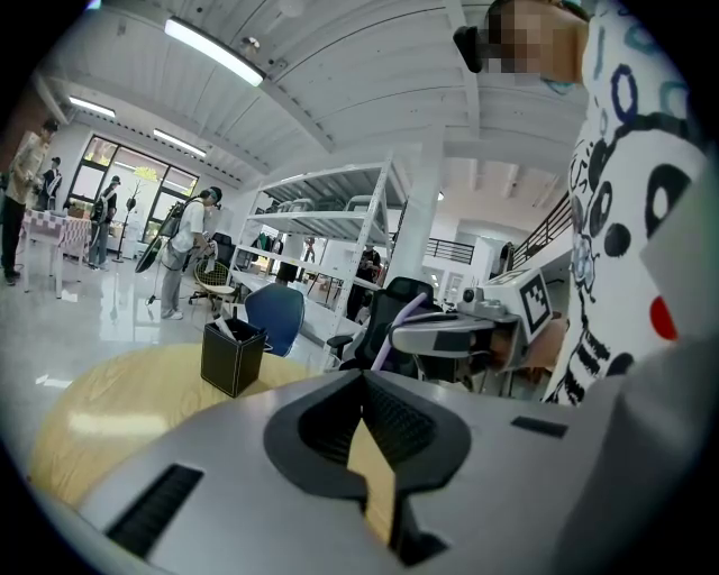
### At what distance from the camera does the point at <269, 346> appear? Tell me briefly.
In camera coordinates, the point at <269, 346> has a depth of 1.004 meters.

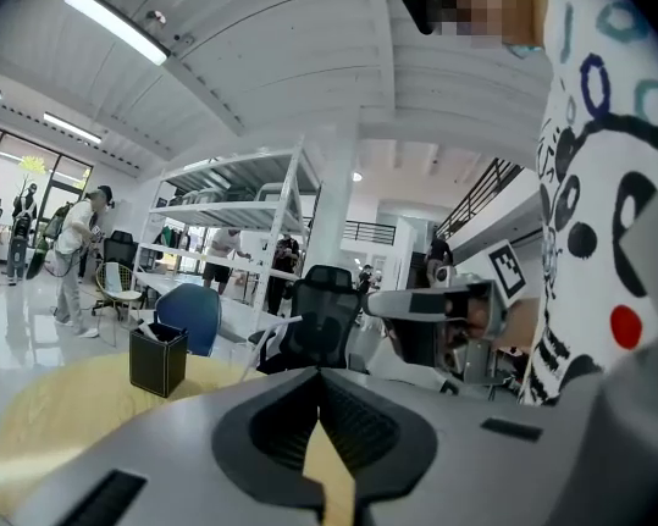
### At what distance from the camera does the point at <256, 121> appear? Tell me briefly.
In camera coordinates, the point at <256, 121> has a depth of 2.062 meters.

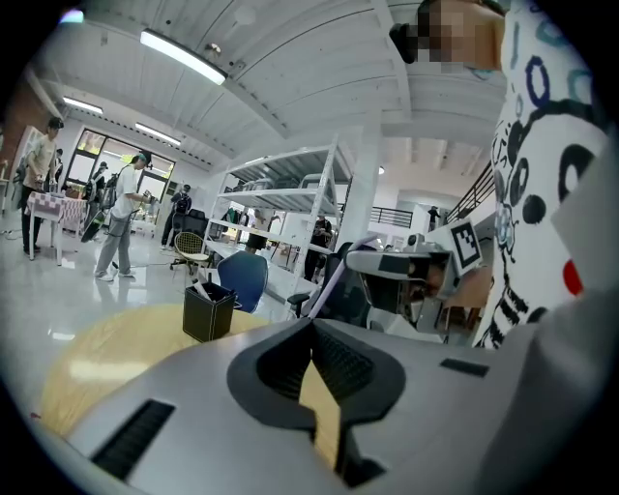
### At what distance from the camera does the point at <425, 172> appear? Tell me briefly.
In camera coordinates, the point at <425, 172> has a depth of 5.158 meters.

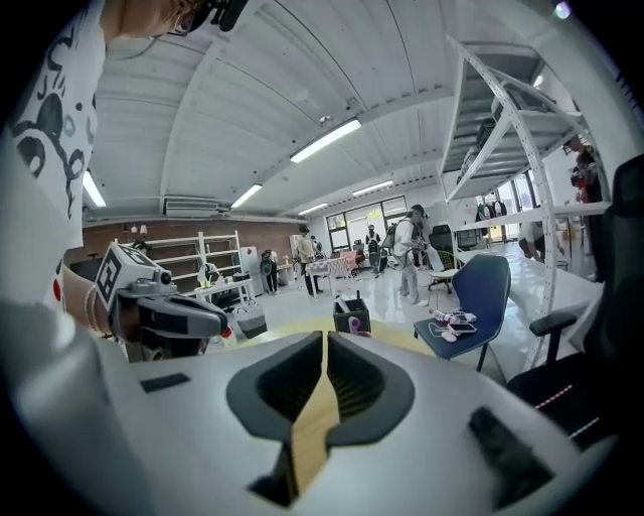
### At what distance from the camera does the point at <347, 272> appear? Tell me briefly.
In camera coordinates, the point at <347, 272> has a depth of 3.765 meters.

